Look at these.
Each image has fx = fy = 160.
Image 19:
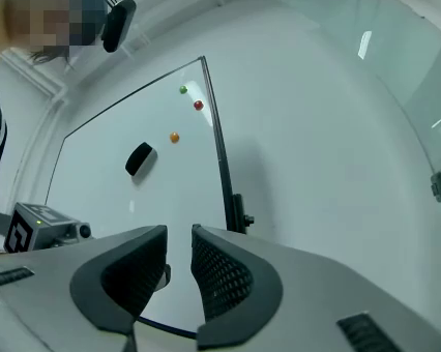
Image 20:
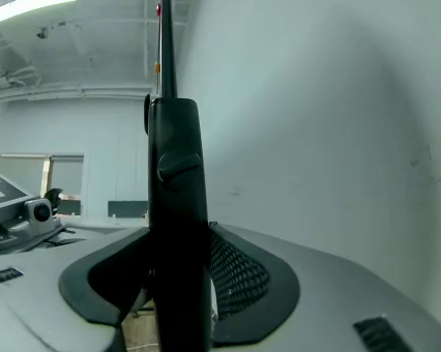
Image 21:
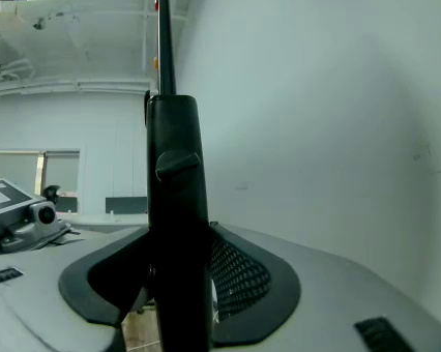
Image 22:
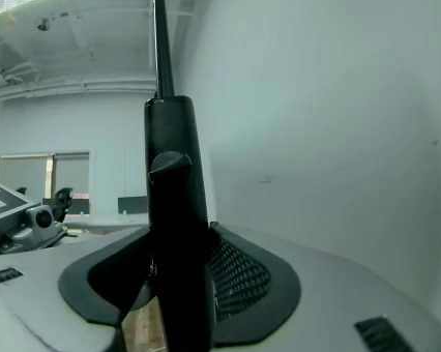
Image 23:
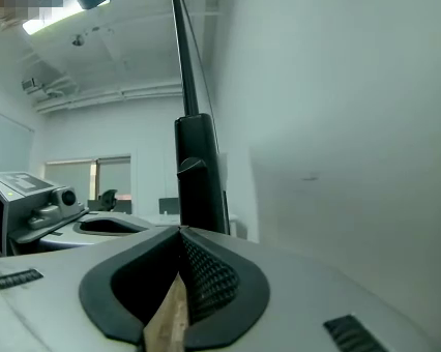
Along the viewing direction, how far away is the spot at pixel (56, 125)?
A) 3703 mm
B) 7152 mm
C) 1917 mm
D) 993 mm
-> C
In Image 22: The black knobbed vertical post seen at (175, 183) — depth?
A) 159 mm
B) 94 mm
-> B
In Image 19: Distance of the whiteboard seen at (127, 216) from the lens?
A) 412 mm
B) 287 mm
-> A
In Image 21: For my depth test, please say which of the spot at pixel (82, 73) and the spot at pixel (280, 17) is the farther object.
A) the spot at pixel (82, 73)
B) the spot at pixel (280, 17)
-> A
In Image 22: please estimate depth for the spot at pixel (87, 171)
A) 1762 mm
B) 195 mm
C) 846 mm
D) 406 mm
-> A
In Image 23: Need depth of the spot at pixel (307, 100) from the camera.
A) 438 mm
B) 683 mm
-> B
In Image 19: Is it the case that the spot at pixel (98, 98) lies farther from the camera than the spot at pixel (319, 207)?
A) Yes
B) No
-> A
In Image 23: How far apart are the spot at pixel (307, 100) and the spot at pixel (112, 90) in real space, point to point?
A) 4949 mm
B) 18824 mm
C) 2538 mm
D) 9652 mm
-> C
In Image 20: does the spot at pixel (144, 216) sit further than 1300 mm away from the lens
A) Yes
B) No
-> A
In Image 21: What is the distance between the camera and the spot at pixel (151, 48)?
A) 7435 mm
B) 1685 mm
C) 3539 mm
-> B
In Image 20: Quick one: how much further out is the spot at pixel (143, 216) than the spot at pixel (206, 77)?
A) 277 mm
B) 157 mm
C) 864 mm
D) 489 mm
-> C
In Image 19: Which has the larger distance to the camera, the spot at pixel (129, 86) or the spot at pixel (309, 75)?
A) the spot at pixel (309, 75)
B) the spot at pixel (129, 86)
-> B
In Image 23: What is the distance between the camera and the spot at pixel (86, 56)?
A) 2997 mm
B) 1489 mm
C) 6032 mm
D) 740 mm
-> B
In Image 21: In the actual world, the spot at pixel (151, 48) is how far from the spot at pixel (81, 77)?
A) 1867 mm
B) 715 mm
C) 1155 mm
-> C
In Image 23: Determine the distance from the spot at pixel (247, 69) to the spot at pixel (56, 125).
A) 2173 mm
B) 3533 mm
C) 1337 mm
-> B
